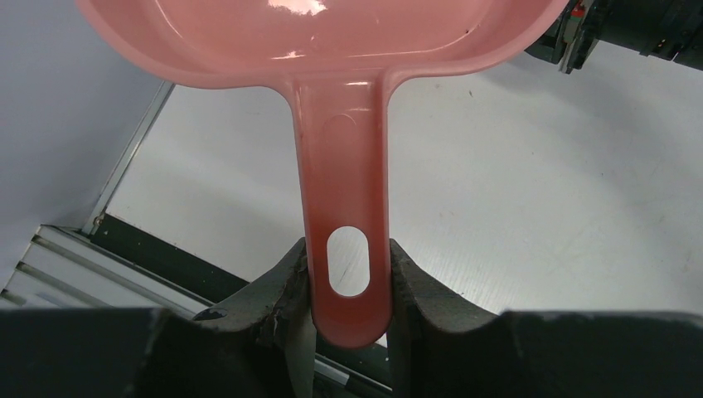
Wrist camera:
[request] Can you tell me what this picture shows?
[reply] A dark gripper pinches the handle of a glossy pink pan-like object above a white surface, with metal rails at the lower left and dark equipment at the upper right.
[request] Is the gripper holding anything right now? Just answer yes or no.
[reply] Yes
[request] Point (216, 114) — depth (centimetres)? Write numbers in words.
[reply] Thirty-nine centimetres.
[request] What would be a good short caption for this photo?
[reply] Gripper holding a pink pan-like object
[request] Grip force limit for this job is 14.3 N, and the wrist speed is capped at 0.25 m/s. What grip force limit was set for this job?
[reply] 14.3 N
